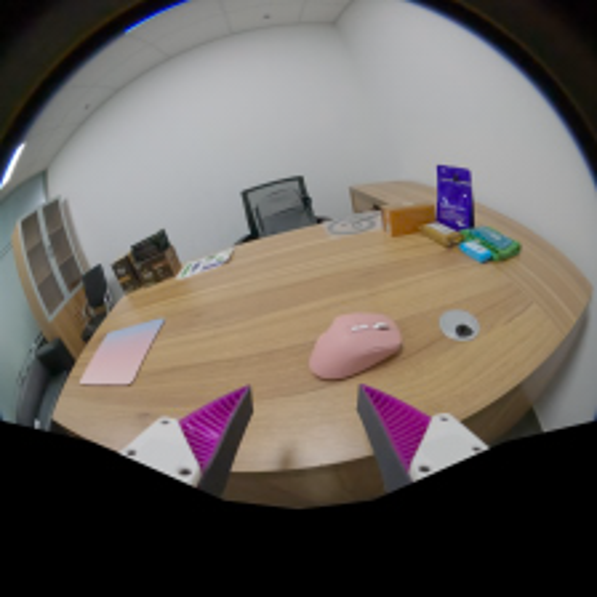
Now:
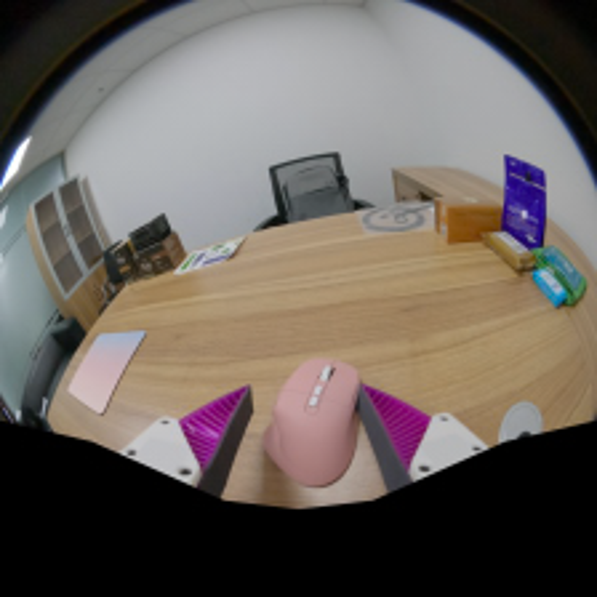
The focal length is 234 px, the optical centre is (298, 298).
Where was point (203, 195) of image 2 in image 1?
[179, 219]
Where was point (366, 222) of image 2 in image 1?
[330, 230]
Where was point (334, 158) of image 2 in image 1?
[299, 181]
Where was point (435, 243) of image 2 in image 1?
[383, 238]
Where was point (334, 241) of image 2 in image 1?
[308, 244]
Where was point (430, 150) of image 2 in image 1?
[384, 166]
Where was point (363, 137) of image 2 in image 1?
[324, 160]
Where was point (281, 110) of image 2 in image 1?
[250, 137]
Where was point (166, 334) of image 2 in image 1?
[186, 316]
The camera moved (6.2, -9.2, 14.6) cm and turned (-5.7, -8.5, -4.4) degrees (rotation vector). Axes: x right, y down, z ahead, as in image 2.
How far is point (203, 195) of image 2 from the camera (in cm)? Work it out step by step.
Match in image 1: (179, 219)
Lens distortion: too large to triangulate
Depth by eye ≈ 167.6 cm
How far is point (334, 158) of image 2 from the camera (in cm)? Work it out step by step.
Match in image 1: (299, 181)
Lens distortion: too large to triangulate
Depth by eye ≈ 116.3 cm
